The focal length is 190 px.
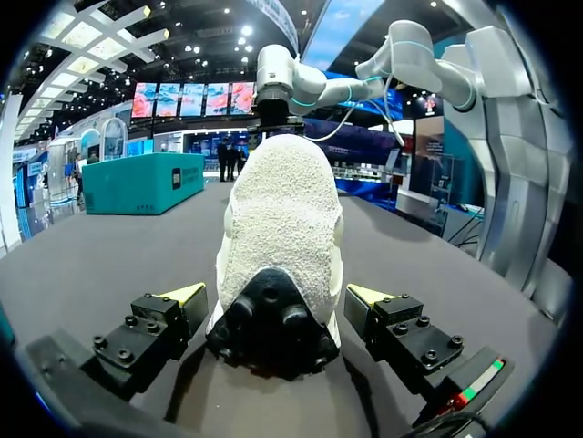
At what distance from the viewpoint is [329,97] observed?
1.819 feet

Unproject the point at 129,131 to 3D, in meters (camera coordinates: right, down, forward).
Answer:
(-4.477, -2.496, 3.762)

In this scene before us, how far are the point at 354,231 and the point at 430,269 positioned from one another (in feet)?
0.540

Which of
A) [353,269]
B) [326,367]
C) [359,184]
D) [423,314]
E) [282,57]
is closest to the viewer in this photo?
[326,367]

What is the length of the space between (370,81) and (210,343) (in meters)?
0.881

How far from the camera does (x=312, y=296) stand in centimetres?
7.3

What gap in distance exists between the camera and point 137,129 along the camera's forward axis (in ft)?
12.610

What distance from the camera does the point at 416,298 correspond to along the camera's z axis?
15.1cm

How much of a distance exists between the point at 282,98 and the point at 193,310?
39.6 cm

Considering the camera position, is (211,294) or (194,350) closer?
(194,350)

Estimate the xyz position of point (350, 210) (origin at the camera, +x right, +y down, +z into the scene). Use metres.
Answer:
(0.173, -0.023, 0.497)

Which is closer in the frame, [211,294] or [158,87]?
[211,294]

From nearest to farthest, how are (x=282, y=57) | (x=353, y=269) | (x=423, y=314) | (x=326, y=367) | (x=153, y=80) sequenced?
(x=326, y=367) → (x=423, y=314) → (x=353, y=269) → (x=282, y=57) → (x=153, y=80)

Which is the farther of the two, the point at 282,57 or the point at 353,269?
the point at 282,57

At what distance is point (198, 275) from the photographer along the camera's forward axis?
7.26 inches

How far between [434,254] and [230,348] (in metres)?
0.319

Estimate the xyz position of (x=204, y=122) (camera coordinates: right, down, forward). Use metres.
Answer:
(-2.355, -2.789, 4.768)

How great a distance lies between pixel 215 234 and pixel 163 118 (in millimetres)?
5910

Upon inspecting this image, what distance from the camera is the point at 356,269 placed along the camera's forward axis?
0.701 ft

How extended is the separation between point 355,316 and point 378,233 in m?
0.284

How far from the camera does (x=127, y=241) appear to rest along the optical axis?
0.763ft

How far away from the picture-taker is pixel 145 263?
18.7 cm

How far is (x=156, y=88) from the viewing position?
11.705 ft
